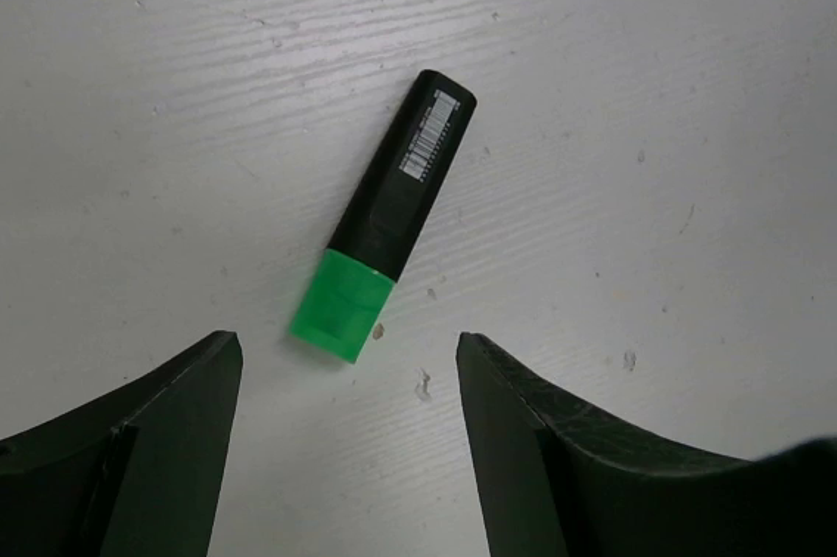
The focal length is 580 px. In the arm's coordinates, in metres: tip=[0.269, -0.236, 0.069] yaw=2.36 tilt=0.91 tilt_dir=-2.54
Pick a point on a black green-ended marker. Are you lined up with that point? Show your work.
Black green-ended marker: at (376, 235)
Spot straight below the gripper: (321, 329)
Offset right in the image ≈ 0.019 m
Offset up in the image ≈ 0.032 m
Image right, in the arm's axes = (cos(yaw), sin(yaw)) = (cos(2.36), sin(2.36)) = (-0.710, 0.704)
Image up, in the arm's axes = (-sin(yaw), cos(yaw)) = (-0.704, -0.710)
Move = offset right × image right + offset up × image up = 0.019 × (-0.710, 0.704) + 0.032 × (-0.704, -0.710) = (-0.036, -0.009) m
Target = tip + move = (0.269, -0.236) + (-0.036, -0.009) = (0.233, -0.245) m
Length of the move = √((-0.036)² + (-0.009)²) = 0.037 m
Lined up (within 0.02 m)? 0.037 ≥ 0.02, so no
